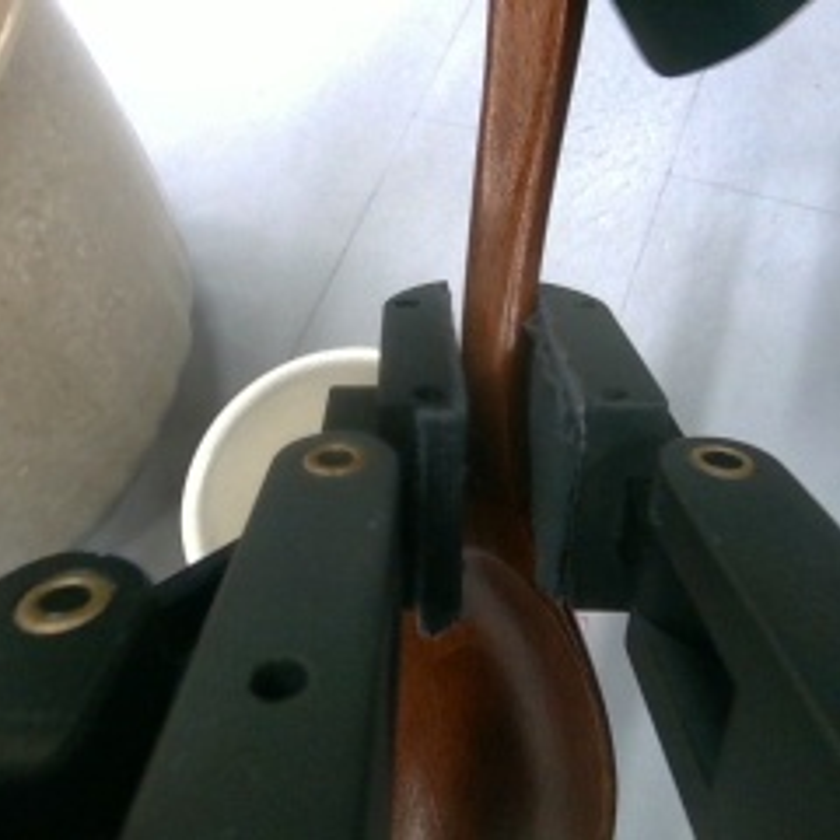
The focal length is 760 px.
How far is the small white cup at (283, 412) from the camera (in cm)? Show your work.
Physical size ≈ 4.7 cm
Opposite edges: (182, 526), (338, 351)
Apparent size = √((338 − 182)² + (526 − 351)²) = 234 px
Distance from the camera = focal length × physical size ÷ apparent size = 760 × 4.7 ÷ 234 = 15.3 cm
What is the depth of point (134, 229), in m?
0.184
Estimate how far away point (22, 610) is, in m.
0.063
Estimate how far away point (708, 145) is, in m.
0.256
